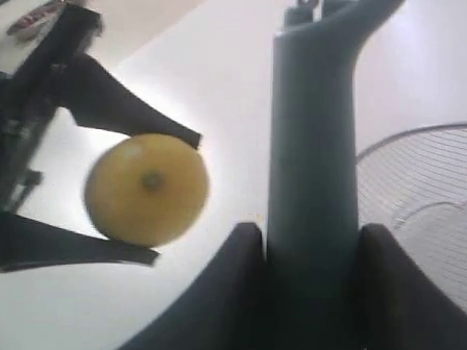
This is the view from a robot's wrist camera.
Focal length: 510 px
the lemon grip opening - 5 cm
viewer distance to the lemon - 22 cm
